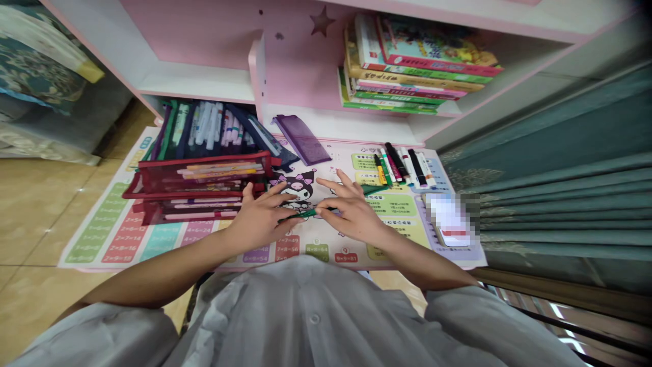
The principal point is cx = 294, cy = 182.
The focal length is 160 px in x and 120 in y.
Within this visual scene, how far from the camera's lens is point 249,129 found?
36.6 cm

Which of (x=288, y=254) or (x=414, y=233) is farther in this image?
(x=414, y=233)

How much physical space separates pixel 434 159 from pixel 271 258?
0.565 metres

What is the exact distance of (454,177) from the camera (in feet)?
3.121

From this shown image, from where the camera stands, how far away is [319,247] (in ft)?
1.051

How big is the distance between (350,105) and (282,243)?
1.330 feet

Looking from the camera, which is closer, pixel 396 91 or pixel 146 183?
pixel 146 183

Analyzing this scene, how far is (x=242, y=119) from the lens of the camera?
0.363 meters

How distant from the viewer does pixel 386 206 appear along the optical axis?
38.0 centimetres

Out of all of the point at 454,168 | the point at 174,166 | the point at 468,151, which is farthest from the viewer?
the point at 454,168

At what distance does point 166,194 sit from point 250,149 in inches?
8.32

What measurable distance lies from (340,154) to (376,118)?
247 mm

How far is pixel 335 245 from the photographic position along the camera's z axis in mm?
325

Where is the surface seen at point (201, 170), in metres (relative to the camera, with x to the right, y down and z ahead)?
(-0.165, -0.029, 0.279)

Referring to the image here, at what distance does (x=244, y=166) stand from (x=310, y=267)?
277mm

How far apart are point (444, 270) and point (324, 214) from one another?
21.5 cm

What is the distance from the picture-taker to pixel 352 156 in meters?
0.438

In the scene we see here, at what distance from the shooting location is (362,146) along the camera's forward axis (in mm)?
457

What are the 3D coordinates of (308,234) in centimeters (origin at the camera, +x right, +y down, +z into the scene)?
(2.8, 14.1, 32.9)

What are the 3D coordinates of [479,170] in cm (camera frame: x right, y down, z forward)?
(100.0, -9.1, 85.0)

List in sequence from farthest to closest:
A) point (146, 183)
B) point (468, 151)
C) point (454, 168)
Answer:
point (454, 168), point (468, 151), point (146, 183)

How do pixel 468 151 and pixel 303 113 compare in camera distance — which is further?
pixel 468 151

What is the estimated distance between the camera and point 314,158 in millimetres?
413
